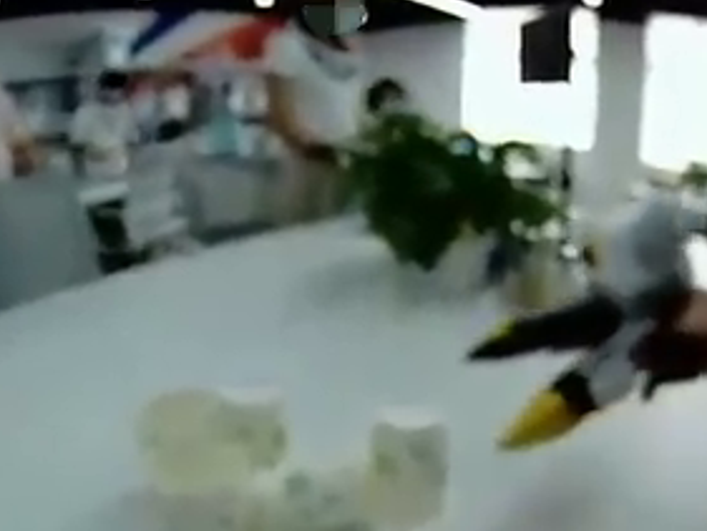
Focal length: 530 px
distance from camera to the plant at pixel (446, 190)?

79.7 centimeters

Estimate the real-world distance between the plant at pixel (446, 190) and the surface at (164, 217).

210.1 centimeters

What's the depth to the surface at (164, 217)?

259.4 centimeters

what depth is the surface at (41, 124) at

420.3 centimeters

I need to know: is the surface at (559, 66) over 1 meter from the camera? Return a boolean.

True

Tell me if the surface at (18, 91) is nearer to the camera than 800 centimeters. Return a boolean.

True

